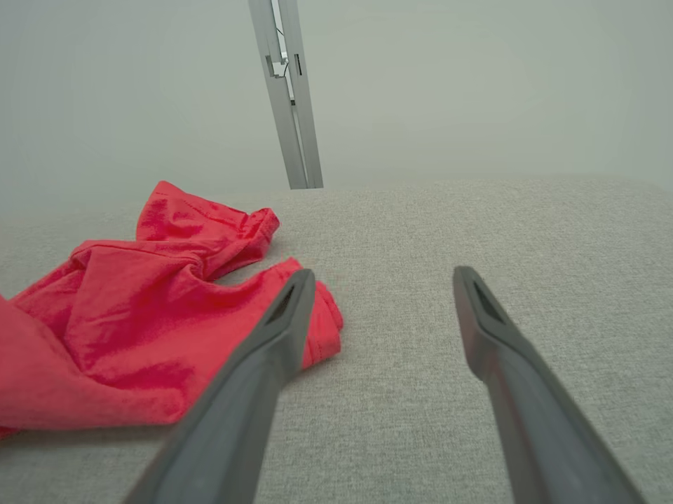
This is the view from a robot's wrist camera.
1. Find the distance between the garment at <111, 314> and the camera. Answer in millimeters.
217mm
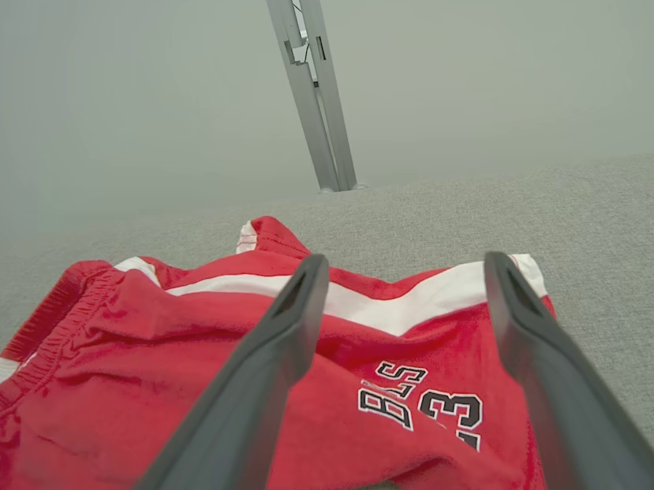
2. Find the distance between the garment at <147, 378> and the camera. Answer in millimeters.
216mm
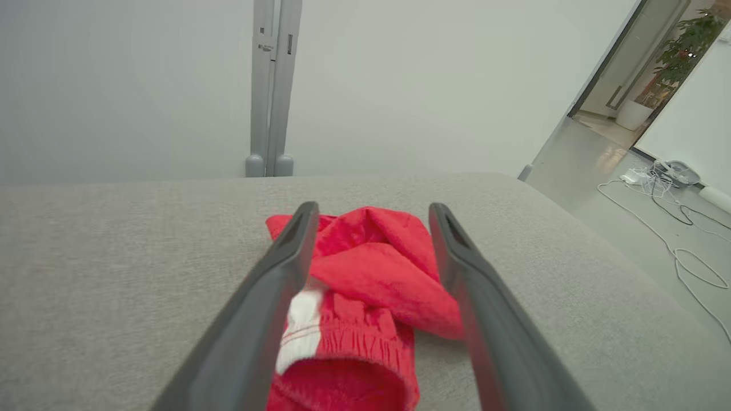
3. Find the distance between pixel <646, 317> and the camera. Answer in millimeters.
352mm
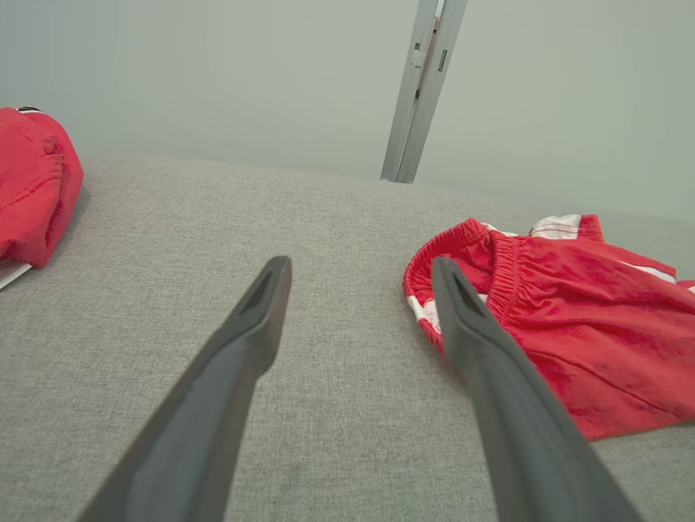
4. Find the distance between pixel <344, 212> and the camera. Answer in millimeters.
345mm
